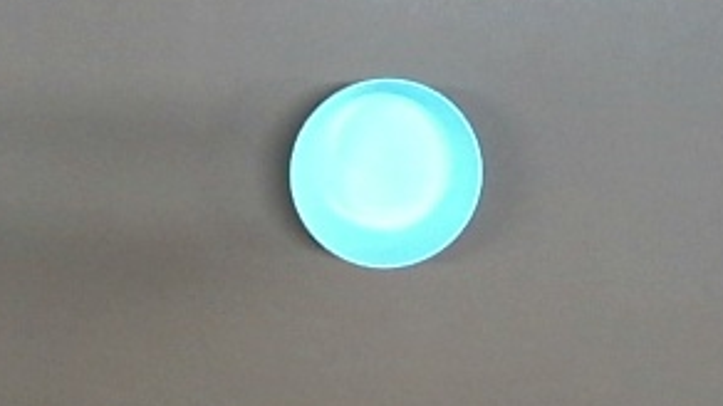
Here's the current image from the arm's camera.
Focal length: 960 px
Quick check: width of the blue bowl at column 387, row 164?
12.3 centimetres

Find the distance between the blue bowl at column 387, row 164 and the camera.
62.4 centimetres

